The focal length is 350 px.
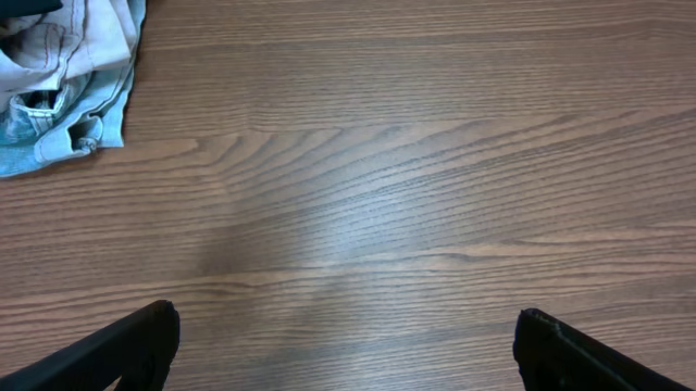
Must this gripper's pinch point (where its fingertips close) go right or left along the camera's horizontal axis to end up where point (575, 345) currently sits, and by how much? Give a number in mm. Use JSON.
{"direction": "right", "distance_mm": 48}

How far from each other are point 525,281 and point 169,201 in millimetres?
333

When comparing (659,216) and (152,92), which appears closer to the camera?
(152,92)

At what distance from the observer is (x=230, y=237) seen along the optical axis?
308 millimetres

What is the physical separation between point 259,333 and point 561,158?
1.094ft

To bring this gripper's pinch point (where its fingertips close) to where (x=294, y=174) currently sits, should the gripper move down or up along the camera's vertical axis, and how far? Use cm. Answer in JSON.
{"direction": "up", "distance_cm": 5.4}

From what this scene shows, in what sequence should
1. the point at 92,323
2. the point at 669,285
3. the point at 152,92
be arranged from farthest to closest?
the point at 669,285, the point at 152,92, the point at 92,323

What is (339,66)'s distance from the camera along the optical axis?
34.0cm

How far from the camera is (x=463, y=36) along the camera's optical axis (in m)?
0.36

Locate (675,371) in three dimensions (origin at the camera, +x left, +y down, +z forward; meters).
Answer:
(-0.312, 0.168, 0.335)

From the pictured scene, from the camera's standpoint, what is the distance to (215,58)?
0.33 meters

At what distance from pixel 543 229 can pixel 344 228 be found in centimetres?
19.4

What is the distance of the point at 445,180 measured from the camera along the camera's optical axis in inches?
13.24

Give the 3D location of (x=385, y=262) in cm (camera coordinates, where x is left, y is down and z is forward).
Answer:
(-3.3, 6.0, 31.9)

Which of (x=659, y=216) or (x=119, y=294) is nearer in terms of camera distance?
(x=119, y=294)

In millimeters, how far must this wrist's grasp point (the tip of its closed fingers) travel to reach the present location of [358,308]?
226

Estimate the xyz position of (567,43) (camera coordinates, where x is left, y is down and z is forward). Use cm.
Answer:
(-23.2, -16.2, 37.2)

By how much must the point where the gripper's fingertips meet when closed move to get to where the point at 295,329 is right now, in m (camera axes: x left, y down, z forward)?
(0.045, 0.081, 0.208)

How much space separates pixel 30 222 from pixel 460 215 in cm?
37.3

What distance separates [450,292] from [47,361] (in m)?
0.30

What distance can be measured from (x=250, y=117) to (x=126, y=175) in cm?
11.8

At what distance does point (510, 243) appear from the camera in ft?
1.10

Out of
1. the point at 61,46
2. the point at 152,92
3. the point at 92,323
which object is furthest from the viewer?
the point at 152,92

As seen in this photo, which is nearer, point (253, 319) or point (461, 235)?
point (253, 319)

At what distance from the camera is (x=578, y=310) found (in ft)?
1.09

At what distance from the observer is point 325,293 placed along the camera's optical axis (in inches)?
12.21

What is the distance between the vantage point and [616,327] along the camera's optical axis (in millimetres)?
335
